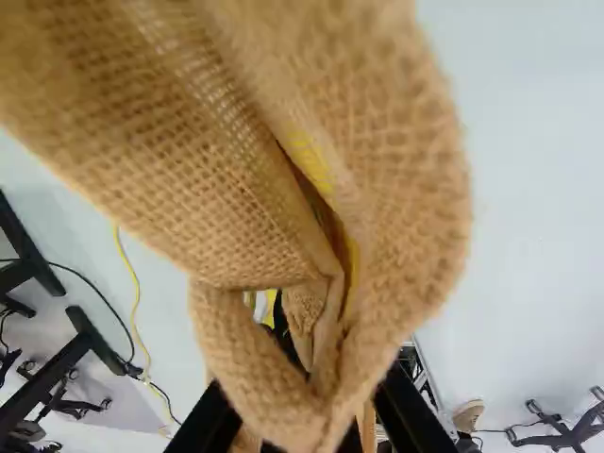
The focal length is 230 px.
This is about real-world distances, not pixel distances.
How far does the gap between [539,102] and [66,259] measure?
1955mm

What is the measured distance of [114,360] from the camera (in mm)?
1365

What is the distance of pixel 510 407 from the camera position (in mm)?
1365

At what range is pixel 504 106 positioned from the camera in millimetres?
661

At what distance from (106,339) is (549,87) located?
2.266 metres

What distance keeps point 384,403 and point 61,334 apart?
203.3 centimetres

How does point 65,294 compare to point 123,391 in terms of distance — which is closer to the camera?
point 65,294

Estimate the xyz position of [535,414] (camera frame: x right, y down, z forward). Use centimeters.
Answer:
(144.0, 115.3, 137.8)

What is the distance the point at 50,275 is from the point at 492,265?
6.701 feet

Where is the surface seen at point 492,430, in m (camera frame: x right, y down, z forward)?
(1.244, 1.344, 1.496)

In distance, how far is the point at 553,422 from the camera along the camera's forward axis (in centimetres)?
132.4

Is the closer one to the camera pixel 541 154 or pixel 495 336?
pixel 541 154

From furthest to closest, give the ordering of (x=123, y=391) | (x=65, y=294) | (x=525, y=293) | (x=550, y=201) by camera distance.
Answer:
1. (x=123, y=391)
2. (x=65, y=294)
3. (x=525, y=293)
4. (x=550, y=201)

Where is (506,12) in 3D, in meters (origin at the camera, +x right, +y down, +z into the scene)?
(0.510, -0.581, 0.561)

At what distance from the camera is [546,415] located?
133.3 centimetres

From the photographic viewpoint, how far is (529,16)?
558 mm

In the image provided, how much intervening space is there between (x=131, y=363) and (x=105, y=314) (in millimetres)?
422

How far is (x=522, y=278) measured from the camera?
3.097ft

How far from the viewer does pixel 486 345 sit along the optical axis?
44.88 inches

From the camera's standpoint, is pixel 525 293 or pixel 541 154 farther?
pixel 525 293

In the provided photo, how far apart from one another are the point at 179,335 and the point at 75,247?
25.87 inches

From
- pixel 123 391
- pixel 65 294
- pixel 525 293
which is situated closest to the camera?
pixel 525 293

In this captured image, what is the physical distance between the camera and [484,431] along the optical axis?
150.3cm
